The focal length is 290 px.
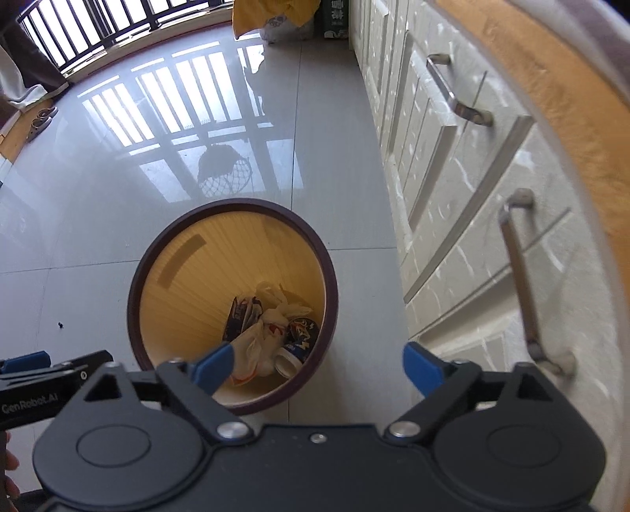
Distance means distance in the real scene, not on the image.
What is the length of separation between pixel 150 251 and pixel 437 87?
386 mm

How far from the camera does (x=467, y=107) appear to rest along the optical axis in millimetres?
165

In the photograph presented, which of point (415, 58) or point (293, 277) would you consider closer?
point (415, 58)

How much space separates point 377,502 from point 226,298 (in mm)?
517

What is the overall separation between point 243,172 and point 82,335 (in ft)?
2.002

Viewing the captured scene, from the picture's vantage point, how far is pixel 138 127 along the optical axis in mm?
845

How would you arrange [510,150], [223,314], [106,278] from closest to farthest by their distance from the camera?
[510,150] → [223,314] → [106,278]

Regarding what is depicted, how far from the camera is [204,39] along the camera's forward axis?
1.130 m

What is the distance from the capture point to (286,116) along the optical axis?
0.782 m

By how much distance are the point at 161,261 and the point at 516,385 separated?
38.2cm

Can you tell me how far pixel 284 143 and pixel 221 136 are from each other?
210mm

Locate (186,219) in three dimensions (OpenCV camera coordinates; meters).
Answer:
(-0.170, -0.068, 0.336)

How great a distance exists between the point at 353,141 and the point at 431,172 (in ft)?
1.573

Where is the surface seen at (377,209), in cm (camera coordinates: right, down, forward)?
(12.4, -14.4, 63.7)

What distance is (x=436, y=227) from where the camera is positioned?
30.7 centimetres

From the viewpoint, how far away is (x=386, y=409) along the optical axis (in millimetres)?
480

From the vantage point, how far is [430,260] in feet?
1.100

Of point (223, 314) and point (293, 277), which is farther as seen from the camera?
point (223, 314)

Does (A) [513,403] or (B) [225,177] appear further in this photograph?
(B) [225,177]

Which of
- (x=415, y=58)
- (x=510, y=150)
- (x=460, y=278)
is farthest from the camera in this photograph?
(x=415, y=58)

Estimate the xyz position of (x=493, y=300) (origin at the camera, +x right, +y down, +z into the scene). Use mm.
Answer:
(130, 20, 195)

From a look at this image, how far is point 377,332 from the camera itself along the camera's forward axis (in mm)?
535

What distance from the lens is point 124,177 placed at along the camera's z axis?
29.27 inches
